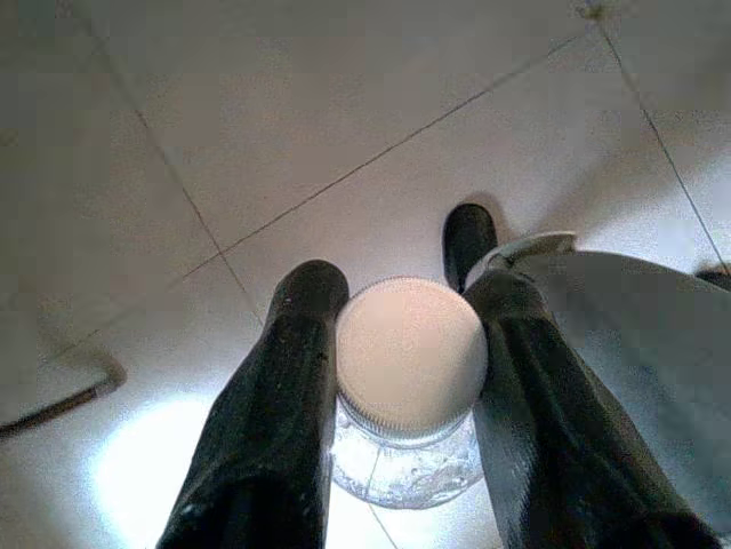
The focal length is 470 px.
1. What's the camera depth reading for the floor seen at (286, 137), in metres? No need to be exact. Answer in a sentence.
Looking through the camera, the floor seen at (286, 137) is about 0.63 m away.
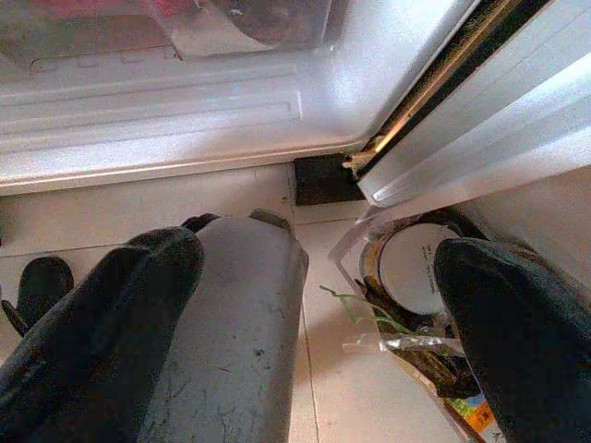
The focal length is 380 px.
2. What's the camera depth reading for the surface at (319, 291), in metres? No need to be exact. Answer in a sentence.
Looking through the camera, the surface at (319, 291) is about 0.56 m away.
